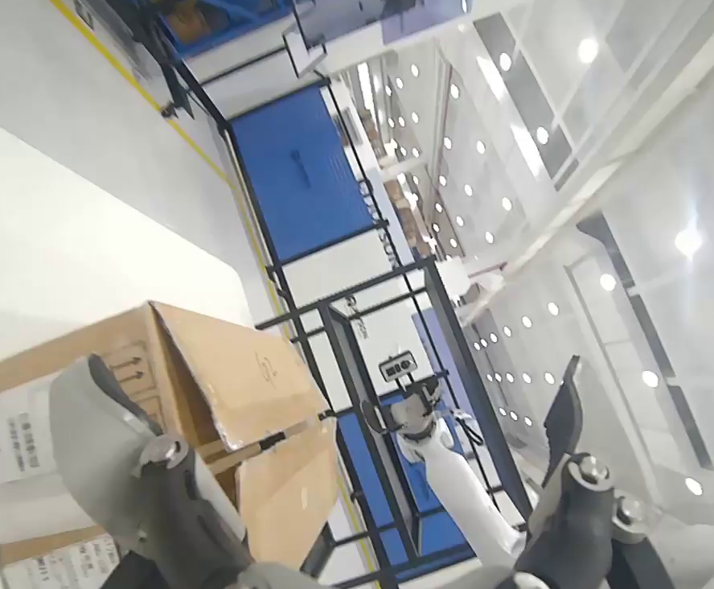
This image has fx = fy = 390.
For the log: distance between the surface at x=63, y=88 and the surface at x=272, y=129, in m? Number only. 2.17
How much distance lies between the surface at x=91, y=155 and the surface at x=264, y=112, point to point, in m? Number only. 2.34
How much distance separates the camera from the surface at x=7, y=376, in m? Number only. 0.26
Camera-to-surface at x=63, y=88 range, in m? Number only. 1.74
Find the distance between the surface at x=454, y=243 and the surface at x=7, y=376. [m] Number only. 5.77
